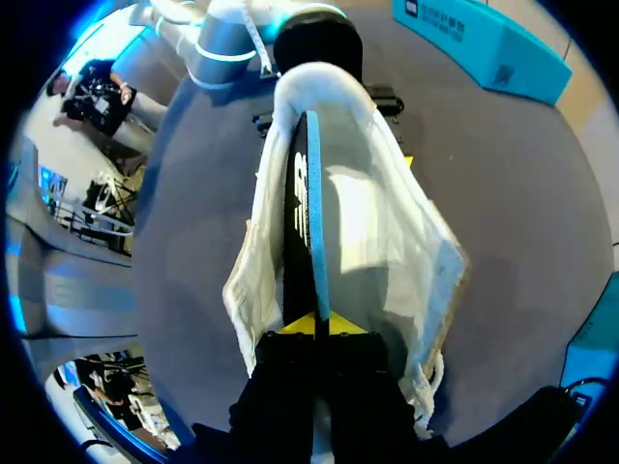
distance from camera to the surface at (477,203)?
Approximately 0.157 m
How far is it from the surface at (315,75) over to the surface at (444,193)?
Approximately 0.154 m
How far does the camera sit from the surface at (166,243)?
Approximately 0.220 m
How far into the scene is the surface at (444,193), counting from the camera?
Approximately 0.166 m
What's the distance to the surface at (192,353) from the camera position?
Approximately 0.179 m
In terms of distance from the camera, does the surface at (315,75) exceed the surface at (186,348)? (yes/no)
No
